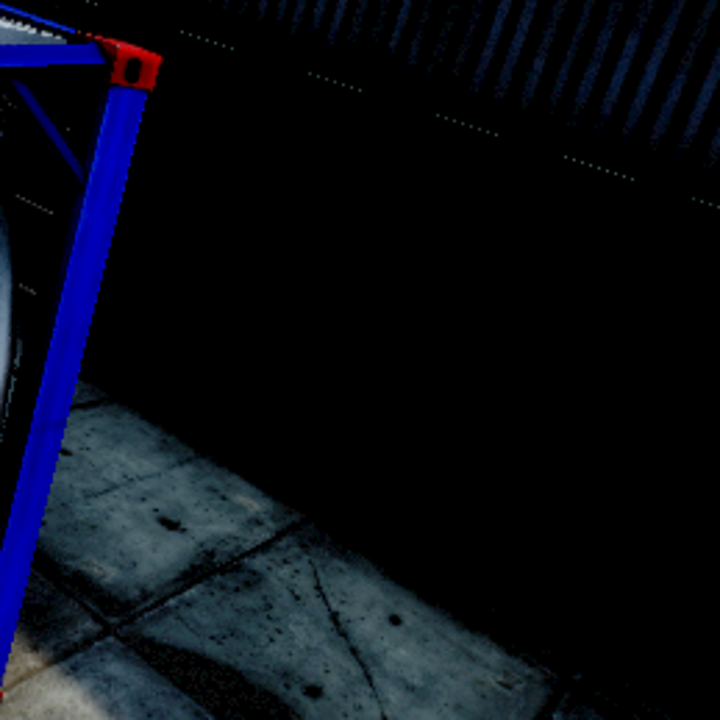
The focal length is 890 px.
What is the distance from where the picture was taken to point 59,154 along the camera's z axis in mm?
3005

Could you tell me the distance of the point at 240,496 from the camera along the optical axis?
21.7 feet

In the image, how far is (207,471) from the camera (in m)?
6.79

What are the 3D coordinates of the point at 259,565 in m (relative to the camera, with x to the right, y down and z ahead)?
(-0.68, 1.31, 5.87)

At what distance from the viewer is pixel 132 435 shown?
6.92 meters

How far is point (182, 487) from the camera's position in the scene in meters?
6.44

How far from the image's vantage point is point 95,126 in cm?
305

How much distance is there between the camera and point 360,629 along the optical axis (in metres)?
5.61

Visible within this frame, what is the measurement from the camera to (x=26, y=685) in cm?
428

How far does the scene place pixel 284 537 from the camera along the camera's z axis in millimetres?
6288
